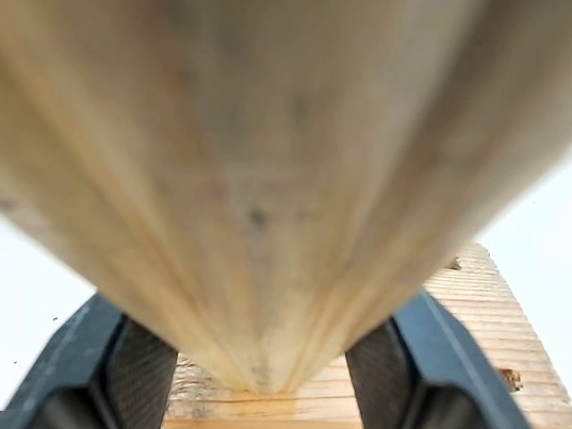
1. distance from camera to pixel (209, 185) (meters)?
~0.044 m
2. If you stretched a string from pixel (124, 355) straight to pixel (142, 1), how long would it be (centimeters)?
~5.9 cm
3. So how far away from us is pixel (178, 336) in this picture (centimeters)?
~6.9 cm
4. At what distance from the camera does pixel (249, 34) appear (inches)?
~1.4 in
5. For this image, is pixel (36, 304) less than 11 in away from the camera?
yes
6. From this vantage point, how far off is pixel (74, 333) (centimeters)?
~6.1 cm
